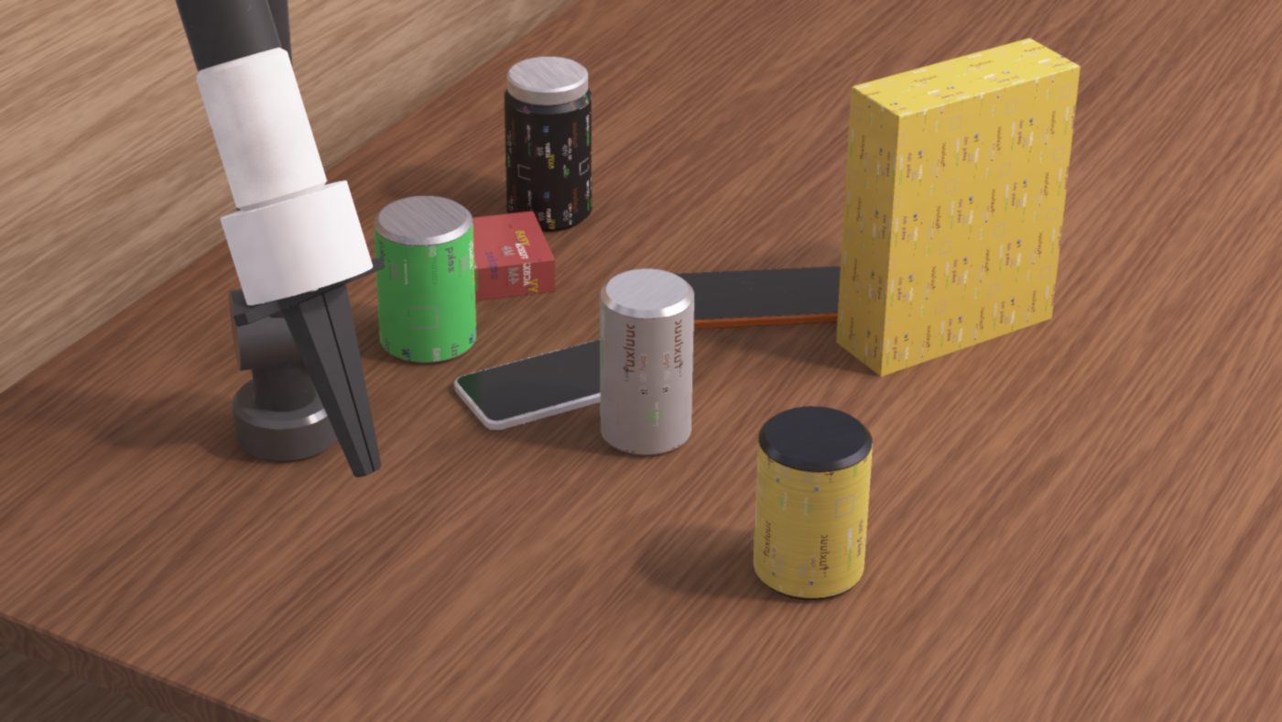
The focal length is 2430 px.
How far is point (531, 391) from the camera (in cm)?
180.6
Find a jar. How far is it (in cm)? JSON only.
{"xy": [548, 141], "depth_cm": 198.1}
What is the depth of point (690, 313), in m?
1.71
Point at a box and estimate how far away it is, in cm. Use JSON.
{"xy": [954, 203], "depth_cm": 179.8}
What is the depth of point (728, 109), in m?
2.23
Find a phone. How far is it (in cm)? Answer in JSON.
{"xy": [534, 387], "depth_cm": 181.1}
